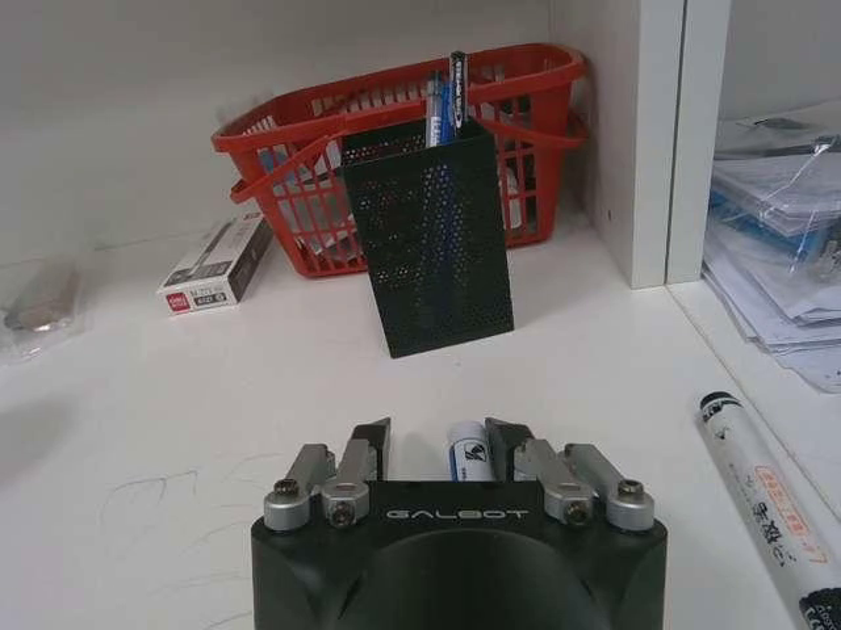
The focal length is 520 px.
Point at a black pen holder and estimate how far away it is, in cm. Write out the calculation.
Location: (434, 243)
Edges: (366, 257), (502, 223)
Apparent size = √((502 - 366)² + (257 - 223)²) = 140 px
Physical size ≈ 7.0 cm
Distance from the camera = focal length · physical size / apparent size = 520 · 7.0 / 140 = 26.0 cm
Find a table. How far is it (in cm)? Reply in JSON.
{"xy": [158, 420], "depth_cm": 28.4}
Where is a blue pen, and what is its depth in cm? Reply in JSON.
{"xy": [467, 452], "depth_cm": 20.4}
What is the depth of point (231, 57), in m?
0.46
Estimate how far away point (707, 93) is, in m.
0.24
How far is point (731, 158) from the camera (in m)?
0.31
